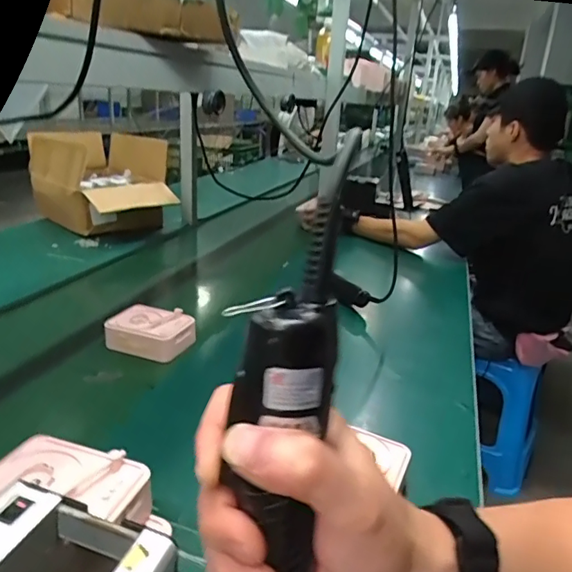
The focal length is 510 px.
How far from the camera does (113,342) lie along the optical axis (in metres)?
0.818

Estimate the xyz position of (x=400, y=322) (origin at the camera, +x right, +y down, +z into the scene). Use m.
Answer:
(0.227, 0.072, 1.002)

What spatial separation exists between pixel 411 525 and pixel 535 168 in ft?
4.412

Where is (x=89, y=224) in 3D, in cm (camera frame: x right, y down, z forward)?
(-53.4, -16.7, 137.6)

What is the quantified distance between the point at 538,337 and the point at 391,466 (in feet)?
3.387

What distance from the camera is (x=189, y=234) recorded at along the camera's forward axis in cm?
158.6

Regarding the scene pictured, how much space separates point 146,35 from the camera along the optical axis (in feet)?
1.884

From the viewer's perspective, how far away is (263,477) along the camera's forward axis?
0.589 feet

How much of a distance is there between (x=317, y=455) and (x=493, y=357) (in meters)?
1.453

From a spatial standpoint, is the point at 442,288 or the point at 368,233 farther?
the point at 368,233

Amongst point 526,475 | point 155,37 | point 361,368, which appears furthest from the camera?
point 526,475

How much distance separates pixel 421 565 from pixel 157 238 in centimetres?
131.9

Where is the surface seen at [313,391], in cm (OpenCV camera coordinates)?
(1.1, 4.0, 19.3)

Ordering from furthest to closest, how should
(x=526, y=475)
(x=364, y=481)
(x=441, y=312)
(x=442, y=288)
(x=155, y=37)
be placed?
(x=526, y=475)
(x=442, y=288)
(x=441, y=312)
(x=155, y=37)
(x=364, y=481)

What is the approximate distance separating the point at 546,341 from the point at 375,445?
1046 mm

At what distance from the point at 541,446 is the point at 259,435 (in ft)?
5.719

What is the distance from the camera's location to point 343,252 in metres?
1.473

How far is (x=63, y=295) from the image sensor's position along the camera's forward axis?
4.360 ft

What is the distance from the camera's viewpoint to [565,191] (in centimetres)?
133.5

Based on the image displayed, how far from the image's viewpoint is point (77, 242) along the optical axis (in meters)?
1.327

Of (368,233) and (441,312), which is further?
(368,233)

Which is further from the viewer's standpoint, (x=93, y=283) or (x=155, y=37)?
(x=93, y=283)

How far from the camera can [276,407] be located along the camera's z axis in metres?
0.193
